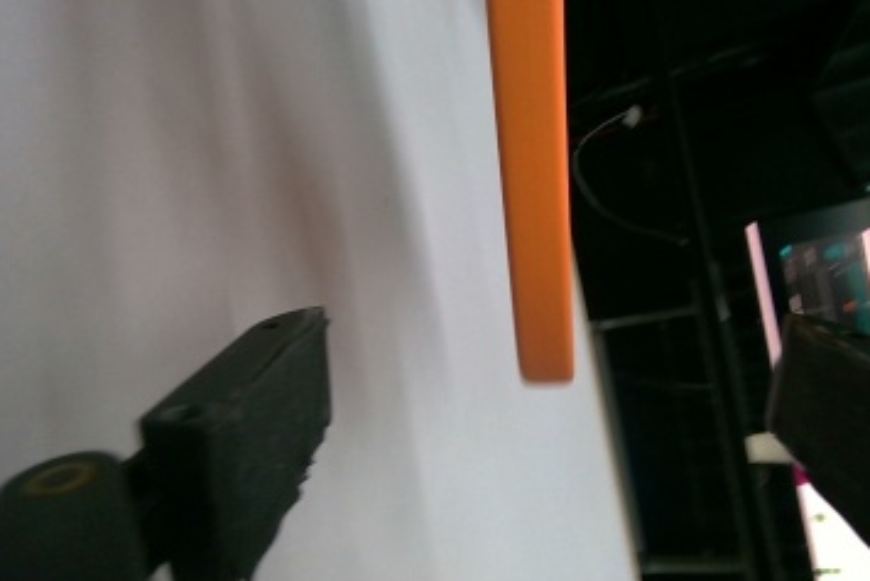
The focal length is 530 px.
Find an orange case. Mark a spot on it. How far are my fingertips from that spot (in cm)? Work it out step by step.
Where the fingertips would meet: at (539, 325), depth ≈ 11.2 cm
Orange case: at (528, 55), depth ≈ 8.3 cm
Ahead = object depth - fingertip depth = 8.3 - 11.2 = -2.9 cm
Right of the fingertips ≈ -0.4 cm
Down from the fingertips ≈ -4.4 cm
Total distance = sqrt(ahead^2 + right^2 + down^2) = sqrt((-2.9)^2 + (-0.4)^2 + (-4.4)^2) = 5.3 cm
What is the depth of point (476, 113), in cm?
31.6
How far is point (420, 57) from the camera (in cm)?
26.1
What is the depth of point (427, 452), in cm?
20.3
